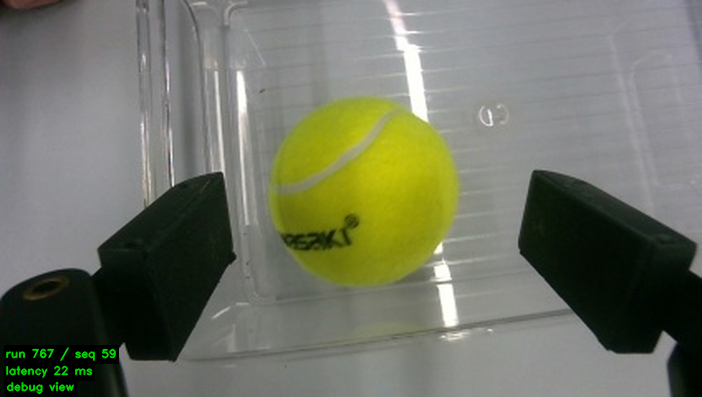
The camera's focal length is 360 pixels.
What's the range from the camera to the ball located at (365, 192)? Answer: About 9.2 cm
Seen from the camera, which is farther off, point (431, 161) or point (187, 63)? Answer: Point (187, 63)
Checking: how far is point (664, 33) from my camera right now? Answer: About 18.8 cm
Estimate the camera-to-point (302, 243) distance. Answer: About 11.2 cm
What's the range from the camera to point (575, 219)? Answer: About 8.2 cm
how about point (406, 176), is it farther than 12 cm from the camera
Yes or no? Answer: No
